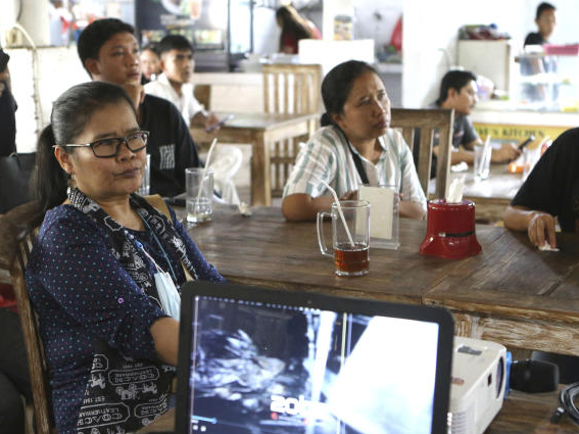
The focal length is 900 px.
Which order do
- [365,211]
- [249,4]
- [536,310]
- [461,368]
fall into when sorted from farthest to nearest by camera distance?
[249,4], [365,211], [536,310], [461,368]

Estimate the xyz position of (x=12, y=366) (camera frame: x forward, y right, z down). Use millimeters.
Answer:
(2173, -674, 363)

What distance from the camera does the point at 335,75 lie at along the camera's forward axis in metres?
2.75

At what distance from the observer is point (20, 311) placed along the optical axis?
176 centimetres

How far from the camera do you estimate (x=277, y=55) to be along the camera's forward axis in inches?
326

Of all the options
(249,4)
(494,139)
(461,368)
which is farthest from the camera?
(249,4)

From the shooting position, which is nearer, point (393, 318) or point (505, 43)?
point (393, 318)

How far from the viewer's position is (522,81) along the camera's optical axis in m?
5.85

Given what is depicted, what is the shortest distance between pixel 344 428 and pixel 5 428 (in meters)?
1.16

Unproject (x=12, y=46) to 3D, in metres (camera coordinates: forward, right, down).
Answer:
(5.69, -1.76, -1.09)

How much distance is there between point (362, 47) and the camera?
7.33m

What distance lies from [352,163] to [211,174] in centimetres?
43

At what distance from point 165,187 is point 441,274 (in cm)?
150

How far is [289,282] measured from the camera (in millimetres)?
1984

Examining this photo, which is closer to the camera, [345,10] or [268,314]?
[268,314]

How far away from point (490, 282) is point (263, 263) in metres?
0.54

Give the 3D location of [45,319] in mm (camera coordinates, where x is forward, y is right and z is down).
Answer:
(1717, -469, 196)

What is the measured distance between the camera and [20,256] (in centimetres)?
177

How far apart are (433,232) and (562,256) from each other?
1.02 feet

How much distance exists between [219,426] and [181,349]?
10cm

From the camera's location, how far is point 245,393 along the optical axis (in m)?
1.08

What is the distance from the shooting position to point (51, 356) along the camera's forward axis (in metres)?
1.69

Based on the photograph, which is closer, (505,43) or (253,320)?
(253,320)
